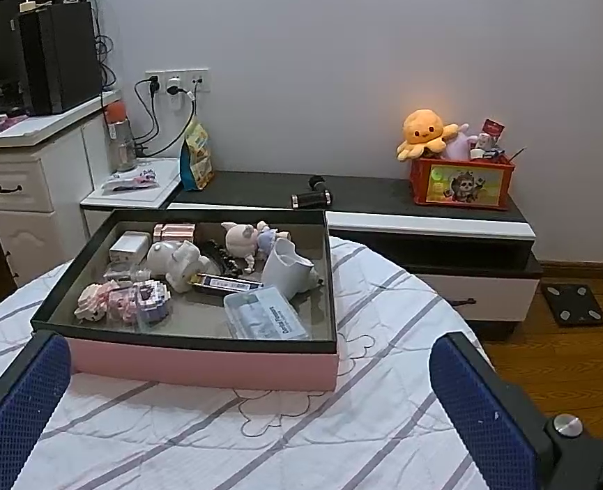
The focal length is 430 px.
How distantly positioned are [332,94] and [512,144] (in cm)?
70.2

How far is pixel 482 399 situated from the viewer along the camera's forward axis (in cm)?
8.8

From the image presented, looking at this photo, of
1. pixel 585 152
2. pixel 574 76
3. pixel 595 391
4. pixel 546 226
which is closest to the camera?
pixel 595 391

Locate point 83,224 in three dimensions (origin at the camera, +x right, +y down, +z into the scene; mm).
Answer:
(-744, -62, 1340)

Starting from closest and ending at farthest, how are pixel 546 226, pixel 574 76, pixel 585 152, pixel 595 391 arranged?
pixel 595 391, pixel 574 76, pixel 585 152, pixel 546 226

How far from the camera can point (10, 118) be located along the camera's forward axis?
1203mm

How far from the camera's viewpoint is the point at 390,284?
497 mm

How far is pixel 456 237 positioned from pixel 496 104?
1.825 feet

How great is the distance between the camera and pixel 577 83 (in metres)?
1.293

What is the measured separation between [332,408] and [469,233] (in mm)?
1008

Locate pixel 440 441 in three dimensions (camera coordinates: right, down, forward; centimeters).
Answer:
(11.7, 16.0, 31.4)

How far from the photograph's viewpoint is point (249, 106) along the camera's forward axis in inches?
58.15

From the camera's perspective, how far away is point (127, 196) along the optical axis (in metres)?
1.333

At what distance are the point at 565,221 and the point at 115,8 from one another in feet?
6.498

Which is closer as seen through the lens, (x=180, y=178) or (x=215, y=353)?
(x=215, y=353)

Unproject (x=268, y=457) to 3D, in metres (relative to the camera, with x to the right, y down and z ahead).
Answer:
(-0.021, 0.166, 0.306)

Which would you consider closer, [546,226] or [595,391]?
[595,391]

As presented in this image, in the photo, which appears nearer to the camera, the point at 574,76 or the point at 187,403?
the point at 187,403

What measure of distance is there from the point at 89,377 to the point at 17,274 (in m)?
1.266

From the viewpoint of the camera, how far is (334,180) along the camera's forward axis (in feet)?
5.021

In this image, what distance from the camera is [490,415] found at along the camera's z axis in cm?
8.4

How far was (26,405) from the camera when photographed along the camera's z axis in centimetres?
7.8

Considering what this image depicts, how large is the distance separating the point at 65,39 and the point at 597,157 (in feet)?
6.685
